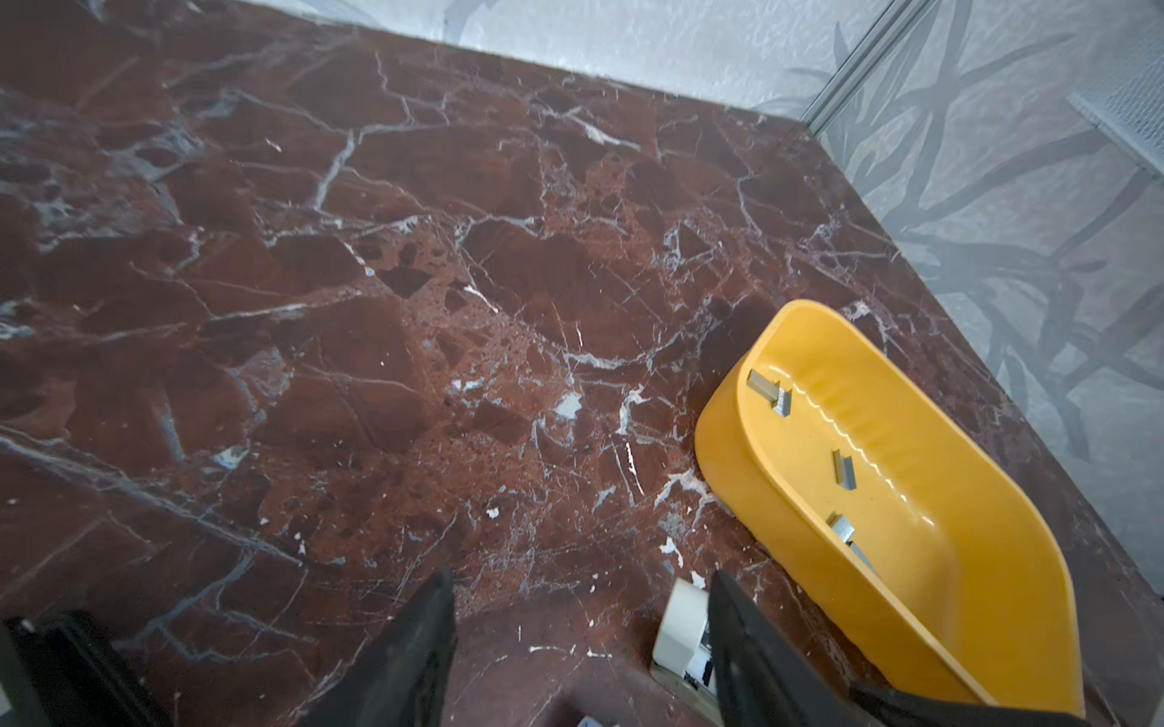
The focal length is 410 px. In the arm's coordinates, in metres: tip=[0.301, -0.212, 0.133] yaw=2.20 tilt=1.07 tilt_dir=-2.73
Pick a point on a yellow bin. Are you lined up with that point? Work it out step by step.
Yellow bin: pixel (895, 521)
Where the gripper would land if lowered vertically: (480, 618)
Error right in the picture ≈ 0.311 m
Error up in the picture ≈ 0.060 m
Picture right, in the arm's axes = (cos(yaw), sin(yaw)) = (cos(2.20), sin(2.20)) = (-0.589, 0.808)
Picture up, in the arm's axes = (-sin(yaw), cos(yaw)) = (-0.808, -0.589)
Move = error right × picture right + error up × picture up = 0.311 × (-0.589, 0.808) + 0.060 × (-0.808, -0.589) = (-0.232, 0.216) m
Goal = tip + move = (0.301, -0.212) + (-0.232, 0.216) = (0.069, 0.004) m
Length of the move = √((-0.232)² + 0.216²) = 0.317 m
Lined up (within 0.02 m)? 0.317 ≥ 0.02, so no
